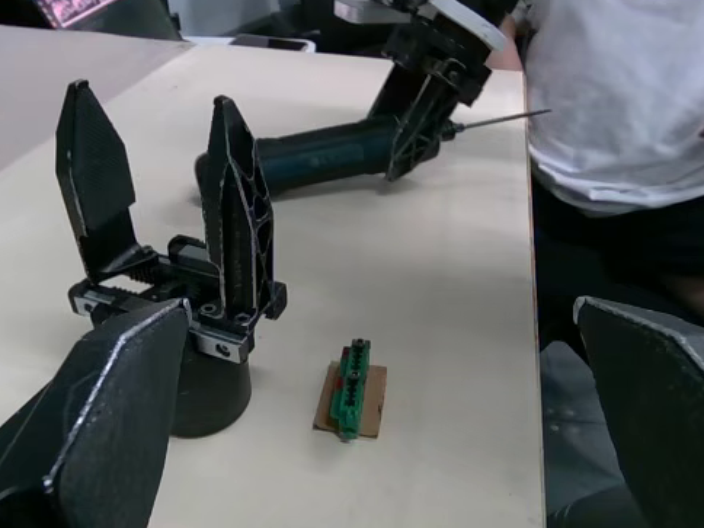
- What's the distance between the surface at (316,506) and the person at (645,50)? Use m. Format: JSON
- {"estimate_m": 0.835}
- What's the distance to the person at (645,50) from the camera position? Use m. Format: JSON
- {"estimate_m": 0.814}
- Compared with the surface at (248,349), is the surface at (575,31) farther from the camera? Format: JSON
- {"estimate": true}
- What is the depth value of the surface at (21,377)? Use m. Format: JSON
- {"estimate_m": 0.251}
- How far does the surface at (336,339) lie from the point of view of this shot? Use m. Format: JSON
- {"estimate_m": 0.283}
